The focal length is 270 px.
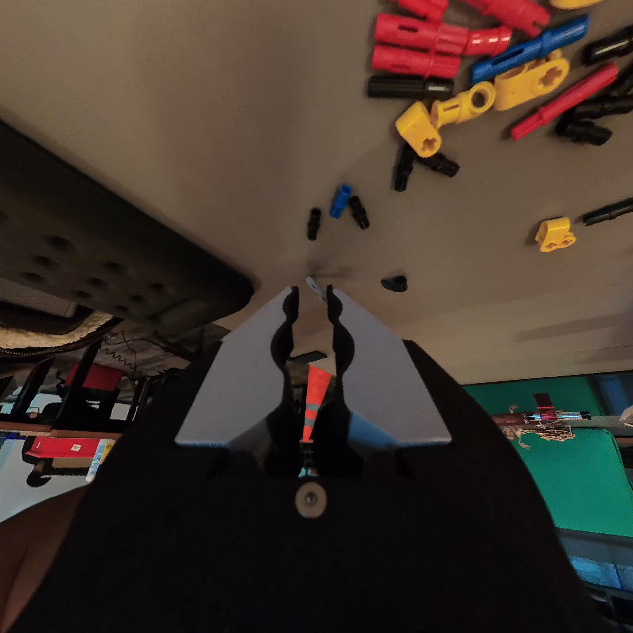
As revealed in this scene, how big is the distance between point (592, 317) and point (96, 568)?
0.960ft

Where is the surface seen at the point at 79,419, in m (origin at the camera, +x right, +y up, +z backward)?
(-1.324, -0.574, -1.485)

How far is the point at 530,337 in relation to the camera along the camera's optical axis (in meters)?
0.24

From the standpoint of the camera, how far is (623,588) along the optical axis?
4166 millimetres

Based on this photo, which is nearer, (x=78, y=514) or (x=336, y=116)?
(x=78, y=514)

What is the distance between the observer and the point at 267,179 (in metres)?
0.11

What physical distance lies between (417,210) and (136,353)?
8.767 feet

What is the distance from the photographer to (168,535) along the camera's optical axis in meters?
0.04

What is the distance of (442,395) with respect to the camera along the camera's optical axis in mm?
74

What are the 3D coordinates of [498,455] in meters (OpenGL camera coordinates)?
(0.041, -0.032, -0.060)

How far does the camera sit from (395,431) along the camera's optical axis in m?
0.07

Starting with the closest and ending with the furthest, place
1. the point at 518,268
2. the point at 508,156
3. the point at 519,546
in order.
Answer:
the point at 519,546, the point at 508,156, the point at 518,268

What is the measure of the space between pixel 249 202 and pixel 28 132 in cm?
7.9

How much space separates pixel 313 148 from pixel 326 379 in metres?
2.06

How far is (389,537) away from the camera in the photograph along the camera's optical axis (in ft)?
0.15

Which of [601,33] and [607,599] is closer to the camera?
[601,33]

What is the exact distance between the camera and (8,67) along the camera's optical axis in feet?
0.26

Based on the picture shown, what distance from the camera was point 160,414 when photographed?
0.228ft

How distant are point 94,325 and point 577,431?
47.37 inches

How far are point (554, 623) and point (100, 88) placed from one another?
0.16 m

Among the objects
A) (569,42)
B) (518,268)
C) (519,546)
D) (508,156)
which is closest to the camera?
(519,546)

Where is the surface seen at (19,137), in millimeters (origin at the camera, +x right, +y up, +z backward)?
(-105, 63, -94)

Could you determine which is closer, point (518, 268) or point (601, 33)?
point (601, 33)

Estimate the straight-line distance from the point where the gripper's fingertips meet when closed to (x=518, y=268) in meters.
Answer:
0.12

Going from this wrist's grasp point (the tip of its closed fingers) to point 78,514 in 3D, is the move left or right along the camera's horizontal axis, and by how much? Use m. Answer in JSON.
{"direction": "left", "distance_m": 0.045}

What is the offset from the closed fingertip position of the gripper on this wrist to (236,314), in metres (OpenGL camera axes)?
(-0.065, -0.013, -0.066)

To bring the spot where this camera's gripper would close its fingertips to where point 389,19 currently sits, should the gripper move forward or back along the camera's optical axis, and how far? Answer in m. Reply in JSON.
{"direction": "back", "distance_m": 0.087}
